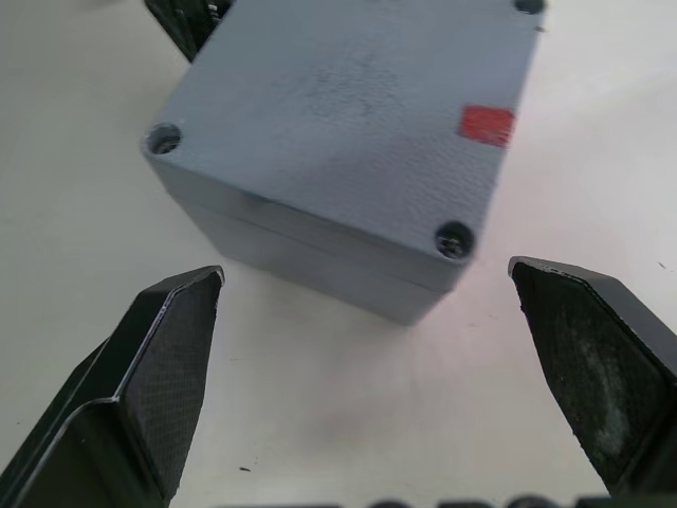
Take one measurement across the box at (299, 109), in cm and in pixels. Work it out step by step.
Actual size ≈ 7.3 cm
Endpoints: (185, 75), (499, 169)
Size in pixels = √((499 − 185)² + (169 − 75)²) = 328 px
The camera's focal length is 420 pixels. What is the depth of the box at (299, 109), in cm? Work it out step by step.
Depth = focal length × actual size / size in pixels = 420 × 7.3 / 328 = 9.3 cm
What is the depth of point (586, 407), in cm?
7.3
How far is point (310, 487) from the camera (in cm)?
11.8
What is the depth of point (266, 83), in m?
0.095
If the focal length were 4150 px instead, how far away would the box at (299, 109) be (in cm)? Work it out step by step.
Depth = focal length × actual size / size in pixels = 4150 × 7.3 / 328 = 92.4 cm
